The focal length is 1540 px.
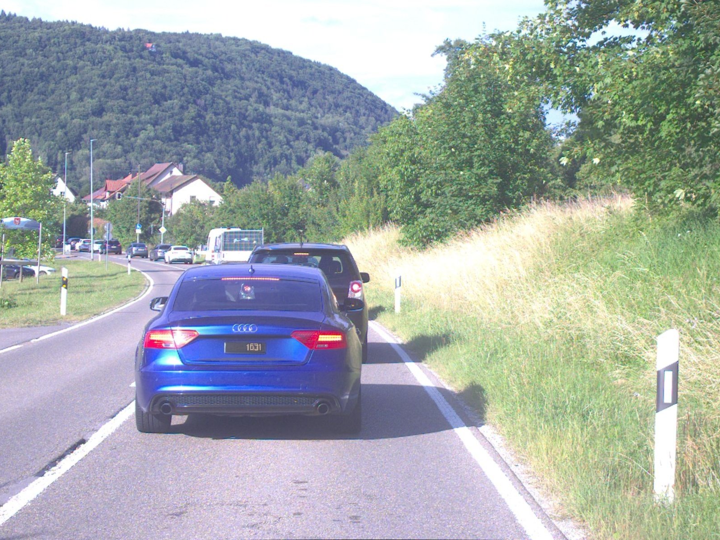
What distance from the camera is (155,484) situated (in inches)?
395

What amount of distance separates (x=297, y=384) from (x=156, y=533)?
340 cm

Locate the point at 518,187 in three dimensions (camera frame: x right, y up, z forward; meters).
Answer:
(5.79, 2.98, 56.47)

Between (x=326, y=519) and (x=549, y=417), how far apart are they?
4167mm

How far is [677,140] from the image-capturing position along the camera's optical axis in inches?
1014

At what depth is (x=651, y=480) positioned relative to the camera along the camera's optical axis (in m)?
9.69

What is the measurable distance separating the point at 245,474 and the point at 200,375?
53.4 inches

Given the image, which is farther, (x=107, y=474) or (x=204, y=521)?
(x=107, y=474)

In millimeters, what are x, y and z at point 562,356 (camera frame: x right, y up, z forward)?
(2154, -916, 16379)

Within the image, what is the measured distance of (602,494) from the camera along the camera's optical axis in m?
8.85

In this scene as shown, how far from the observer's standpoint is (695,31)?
74.0 ft

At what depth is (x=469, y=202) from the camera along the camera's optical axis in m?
56.5

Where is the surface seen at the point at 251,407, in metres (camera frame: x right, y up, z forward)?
(-0.80, -1.01, 11.44)

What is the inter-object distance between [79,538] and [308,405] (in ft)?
11.8

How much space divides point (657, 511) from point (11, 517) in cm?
358

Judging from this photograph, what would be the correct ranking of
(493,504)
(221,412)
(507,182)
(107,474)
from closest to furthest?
1. (493,504)
2. (107,474)
3. (221,412)
4. (507,182)

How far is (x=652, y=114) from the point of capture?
23486 millimetres

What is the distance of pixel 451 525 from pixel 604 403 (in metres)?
5.29

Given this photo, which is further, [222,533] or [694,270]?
[694,270]

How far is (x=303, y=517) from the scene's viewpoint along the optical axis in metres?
8.75

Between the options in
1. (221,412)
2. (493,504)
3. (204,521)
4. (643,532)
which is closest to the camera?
(643,532)

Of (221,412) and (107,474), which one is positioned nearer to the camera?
(107,474)

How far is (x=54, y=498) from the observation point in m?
9.32
